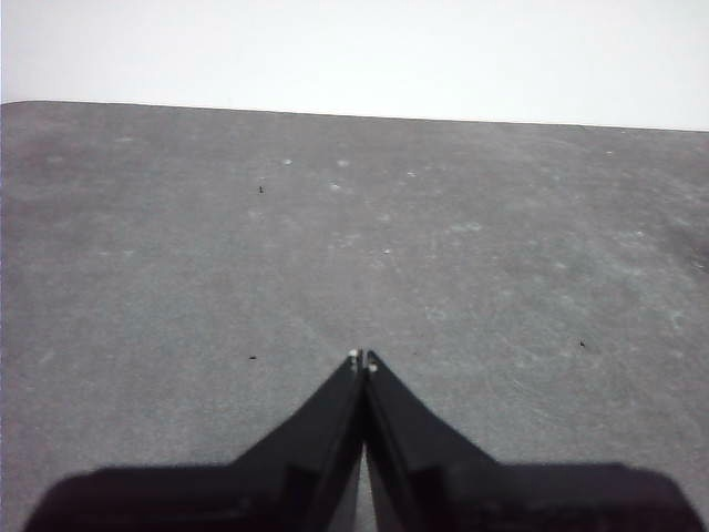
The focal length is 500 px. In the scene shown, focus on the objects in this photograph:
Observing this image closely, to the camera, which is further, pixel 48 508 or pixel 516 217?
pixel 516 217

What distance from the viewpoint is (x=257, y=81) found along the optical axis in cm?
73.1

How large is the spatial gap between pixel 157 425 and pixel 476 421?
0.172 metres

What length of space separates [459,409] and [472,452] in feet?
0.712

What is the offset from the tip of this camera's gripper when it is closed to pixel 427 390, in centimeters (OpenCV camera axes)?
(3.9, 4.7, 16.7)

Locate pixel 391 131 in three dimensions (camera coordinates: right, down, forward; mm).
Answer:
(43, -198, 735)

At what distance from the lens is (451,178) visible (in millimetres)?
598

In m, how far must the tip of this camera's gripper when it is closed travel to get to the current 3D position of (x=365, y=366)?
0.011

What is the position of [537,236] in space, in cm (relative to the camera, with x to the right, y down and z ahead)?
(17.0, -2.9, 48.8)

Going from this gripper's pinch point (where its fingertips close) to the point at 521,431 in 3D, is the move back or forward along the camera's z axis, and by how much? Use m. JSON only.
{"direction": "forward", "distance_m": 0.148}

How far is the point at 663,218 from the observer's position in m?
0.551

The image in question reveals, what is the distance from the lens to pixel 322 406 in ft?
0.323

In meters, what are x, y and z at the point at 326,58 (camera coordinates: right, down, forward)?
(-0.052, -0.301, 0.728)

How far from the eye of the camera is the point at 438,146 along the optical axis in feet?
2.267

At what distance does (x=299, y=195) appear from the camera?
518mm

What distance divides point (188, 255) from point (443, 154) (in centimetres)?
38.7

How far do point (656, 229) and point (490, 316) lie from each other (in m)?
0.275

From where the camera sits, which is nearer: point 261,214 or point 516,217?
point 261,214

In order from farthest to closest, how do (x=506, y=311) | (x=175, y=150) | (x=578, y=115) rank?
(x=578, y=115) > (x=175, y=150) > (x=506, y=311)

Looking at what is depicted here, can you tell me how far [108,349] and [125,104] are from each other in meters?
0.535

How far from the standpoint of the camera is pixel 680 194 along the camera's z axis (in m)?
0.620

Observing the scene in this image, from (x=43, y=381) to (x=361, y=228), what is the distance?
276 mm

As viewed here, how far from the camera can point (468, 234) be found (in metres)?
0.479

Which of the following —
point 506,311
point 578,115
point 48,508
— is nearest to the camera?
point 48,508

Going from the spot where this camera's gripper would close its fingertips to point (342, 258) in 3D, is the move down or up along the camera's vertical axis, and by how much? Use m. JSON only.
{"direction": "up", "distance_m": 0.033}

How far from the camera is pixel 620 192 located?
1.998 ft
